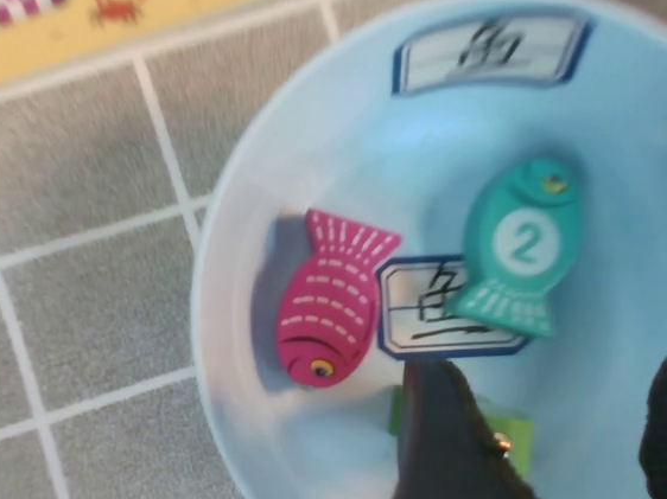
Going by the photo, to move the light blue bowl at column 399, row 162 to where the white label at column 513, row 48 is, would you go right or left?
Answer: Right.
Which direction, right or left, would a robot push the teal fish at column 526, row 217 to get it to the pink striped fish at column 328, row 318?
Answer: Left.
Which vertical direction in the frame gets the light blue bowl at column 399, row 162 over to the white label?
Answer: Up.
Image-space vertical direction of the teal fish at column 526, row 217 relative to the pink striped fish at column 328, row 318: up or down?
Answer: Up.
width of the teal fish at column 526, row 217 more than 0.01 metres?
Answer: Yes.
